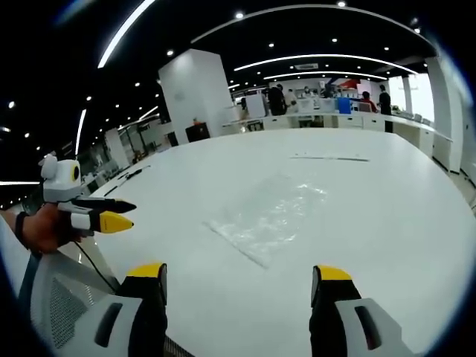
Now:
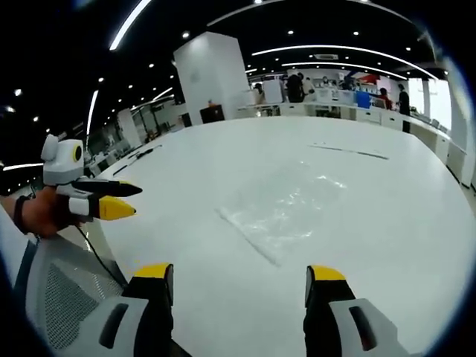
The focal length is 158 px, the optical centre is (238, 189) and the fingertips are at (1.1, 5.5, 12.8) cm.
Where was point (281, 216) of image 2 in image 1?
[267, 224]
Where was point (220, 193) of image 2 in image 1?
[208, 207]
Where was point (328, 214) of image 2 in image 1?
[311, 220]
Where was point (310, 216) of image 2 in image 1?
[294, 222]
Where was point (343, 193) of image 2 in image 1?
[325, 199]
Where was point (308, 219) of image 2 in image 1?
[292, 225]
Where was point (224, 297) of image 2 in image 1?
[217, 301]
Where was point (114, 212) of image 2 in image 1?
[113, 225]
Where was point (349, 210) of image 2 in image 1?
[331, 213]
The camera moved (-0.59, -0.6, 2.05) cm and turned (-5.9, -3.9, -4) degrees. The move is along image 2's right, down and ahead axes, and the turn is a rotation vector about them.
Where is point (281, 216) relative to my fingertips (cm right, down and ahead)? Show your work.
In image 1: (267, 224)
Lens distortion: small
Corrected for the turn = (267, 224) rotated by (5.9, 3.9, 4) degrees = (276, 210)
Shift in y = 210 − 216 = -6 px, too small to triangulate
Depth ≈ 25.0 cm
Right of the camera ≈ 7.0 cm
Down from the camera ≈ 4.3 cm
Offset = (right, down, depth) − fingertips = (7.0, 4.3, 25.0) − (1.1, 5.5, 12.8) = (5.9, -1.2, 12.2) cm
Between the fingers? no
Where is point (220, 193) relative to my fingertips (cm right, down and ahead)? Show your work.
In image 1: (208, 207)
Lens distortion: small
Corrected for the turn = (208, 207) rotated by (5.9, 3.9, 4) degrees = (219, 189)
Shift in y = 189 − 193 = -4 px, too small to triangulate
Depth ≈ 34.5 cm
Right of the camera ≈ -4.1 cm
Down from the camera ≈ 0.7 cm
Offset = (right, down, depth) − fingertips = (-4.1, 0.7, 34.5) − (1.1, 5.5, 12.8) = (-5.2, -4.8, 21.7) cm
Between the fingers? no
